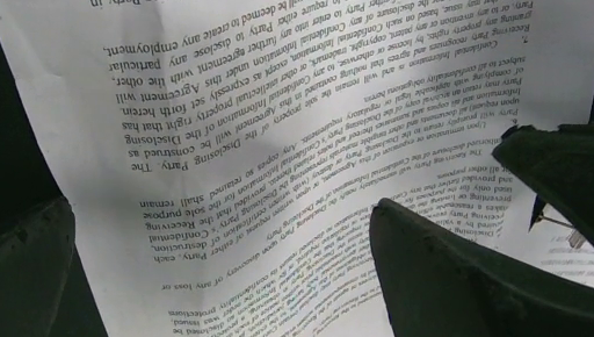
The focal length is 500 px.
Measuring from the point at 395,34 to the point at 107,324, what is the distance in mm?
144

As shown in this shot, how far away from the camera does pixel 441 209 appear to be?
0.242 m

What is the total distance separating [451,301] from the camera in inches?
3.97

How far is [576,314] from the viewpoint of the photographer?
69 millimetres

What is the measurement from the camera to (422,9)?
0.178m

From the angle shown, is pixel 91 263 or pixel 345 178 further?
pixel 345 178

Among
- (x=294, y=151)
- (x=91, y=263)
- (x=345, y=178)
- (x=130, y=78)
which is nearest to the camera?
(x=130, y=78)

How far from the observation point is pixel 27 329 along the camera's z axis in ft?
0.360

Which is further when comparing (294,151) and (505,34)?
(505,34)

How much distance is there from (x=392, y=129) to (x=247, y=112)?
6.5cm

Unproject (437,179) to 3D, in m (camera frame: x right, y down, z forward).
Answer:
(0.060, 0.005, 0.230)

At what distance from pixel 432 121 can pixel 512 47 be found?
1.72 inches

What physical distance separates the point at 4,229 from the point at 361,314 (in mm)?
183

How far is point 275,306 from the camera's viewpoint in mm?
215

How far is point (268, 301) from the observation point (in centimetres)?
21.2

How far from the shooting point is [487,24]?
0.647ft

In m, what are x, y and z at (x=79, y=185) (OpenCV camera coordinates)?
(-0.065, 0.005, 0.142)
